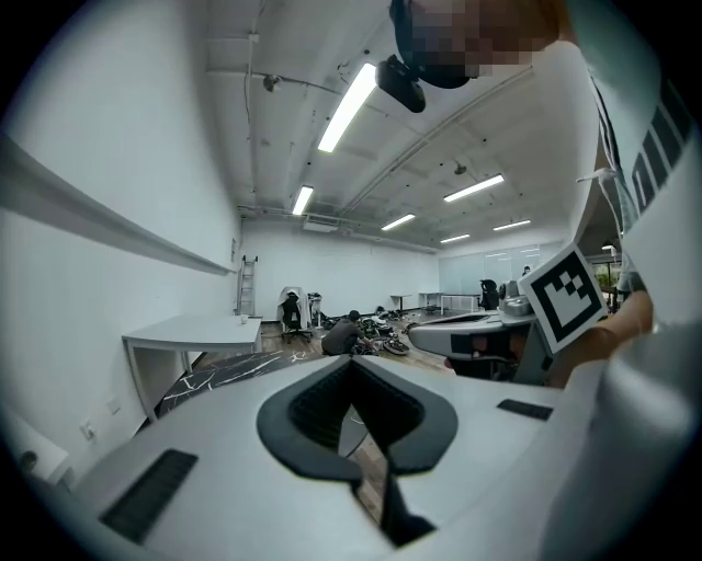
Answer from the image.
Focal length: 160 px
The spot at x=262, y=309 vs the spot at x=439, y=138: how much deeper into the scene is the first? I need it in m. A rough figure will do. 2.3 meters
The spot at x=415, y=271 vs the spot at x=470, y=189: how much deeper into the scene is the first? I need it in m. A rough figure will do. 4.5 meters
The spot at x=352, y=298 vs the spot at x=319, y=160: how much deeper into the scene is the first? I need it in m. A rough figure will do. 2.9 meters
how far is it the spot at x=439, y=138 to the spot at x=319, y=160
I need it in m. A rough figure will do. 2.2 meters
